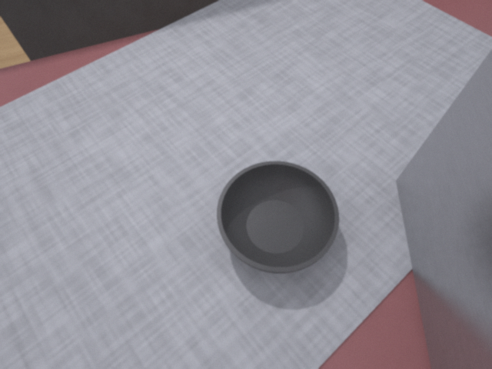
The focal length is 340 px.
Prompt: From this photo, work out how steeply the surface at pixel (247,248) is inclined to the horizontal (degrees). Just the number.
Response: 39

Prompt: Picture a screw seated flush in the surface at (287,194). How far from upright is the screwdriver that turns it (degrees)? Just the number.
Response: 36

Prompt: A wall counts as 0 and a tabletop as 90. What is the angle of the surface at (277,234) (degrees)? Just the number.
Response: 90

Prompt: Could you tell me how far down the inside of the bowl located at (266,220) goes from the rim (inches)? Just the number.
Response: 1.1

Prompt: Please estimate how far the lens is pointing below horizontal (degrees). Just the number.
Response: 60

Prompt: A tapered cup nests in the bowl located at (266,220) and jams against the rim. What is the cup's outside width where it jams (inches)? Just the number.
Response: 3.5

